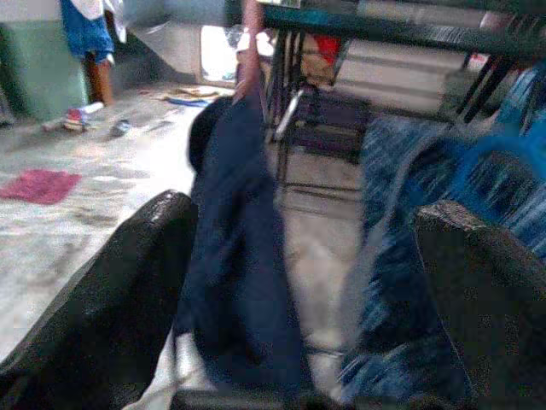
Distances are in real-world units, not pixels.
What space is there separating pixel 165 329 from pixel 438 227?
0.072 m

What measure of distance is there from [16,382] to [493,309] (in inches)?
3.39

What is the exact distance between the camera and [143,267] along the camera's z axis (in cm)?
6.7

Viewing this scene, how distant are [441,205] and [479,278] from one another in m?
0.028

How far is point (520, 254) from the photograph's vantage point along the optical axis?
0.228 feet

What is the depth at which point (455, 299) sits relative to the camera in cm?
8.3

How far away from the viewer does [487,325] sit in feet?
0.239

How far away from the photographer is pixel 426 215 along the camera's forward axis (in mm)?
96

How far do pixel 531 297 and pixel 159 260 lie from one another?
0.072 m

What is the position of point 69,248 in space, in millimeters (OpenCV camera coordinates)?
(-671, 157, 1144)

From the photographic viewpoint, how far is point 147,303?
69 millimetres

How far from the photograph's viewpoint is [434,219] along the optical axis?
92mm

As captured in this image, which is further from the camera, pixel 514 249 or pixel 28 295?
pixel 28 295

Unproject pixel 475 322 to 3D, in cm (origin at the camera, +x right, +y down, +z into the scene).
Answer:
(4.5, 2.7, 7.7)

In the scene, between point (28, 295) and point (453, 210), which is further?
point (28, 295)

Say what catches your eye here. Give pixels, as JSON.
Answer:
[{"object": "plaid shirt", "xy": [397, 295]}, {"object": "navy garment", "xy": [239, 255]}]

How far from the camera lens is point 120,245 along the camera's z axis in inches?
2.72

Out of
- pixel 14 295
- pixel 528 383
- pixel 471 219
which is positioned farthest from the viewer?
pixel 14 295
